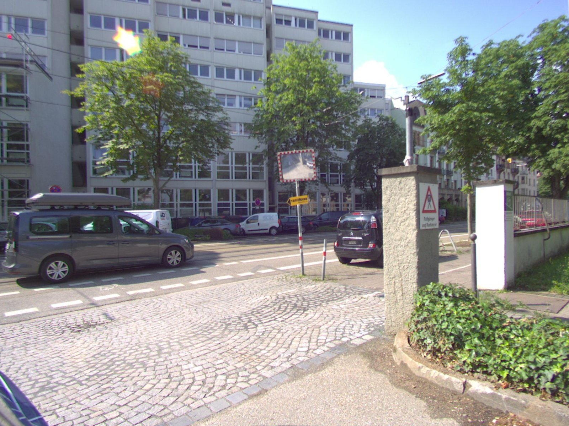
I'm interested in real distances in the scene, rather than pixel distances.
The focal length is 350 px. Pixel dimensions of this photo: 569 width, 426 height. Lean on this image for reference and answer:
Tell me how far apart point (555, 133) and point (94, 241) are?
109 feet

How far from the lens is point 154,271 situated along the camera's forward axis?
9.35 m

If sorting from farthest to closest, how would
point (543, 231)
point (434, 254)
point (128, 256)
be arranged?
1. point (434, 254)
2. point (128, 256)
3. point (543, 231)

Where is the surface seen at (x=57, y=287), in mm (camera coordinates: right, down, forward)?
(-4862, 1544, 7646)

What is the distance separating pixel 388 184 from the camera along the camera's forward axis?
131 ft

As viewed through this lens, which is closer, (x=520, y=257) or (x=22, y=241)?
(x=520, y=257)

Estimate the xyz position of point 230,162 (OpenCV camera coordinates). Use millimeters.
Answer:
(-6085, -5542, 40199)

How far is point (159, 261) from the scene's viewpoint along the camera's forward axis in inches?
375

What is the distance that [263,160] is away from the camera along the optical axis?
37.0m

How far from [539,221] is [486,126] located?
37.7 ft

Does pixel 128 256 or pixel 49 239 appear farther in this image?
pixel 128 256

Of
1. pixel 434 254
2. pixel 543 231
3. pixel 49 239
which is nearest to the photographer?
pixel 543 231

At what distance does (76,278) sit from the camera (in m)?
8.45

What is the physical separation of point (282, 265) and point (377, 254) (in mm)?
2686

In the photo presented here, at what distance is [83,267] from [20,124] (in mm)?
19602

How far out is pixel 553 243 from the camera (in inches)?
218

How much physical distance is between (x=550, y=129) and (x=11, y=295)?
106 feet

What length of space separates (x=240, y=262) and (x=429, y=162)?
5521cm

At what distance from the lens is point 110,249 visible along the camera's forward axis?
863 cm

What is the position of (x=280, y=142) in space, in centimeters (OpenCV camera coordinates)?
(-34, -643, 3341)

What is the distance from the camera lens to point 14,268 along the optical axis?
7381 mm

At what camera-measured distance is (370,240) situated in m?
9.89

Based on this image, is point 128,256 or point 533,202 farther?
point 128,256
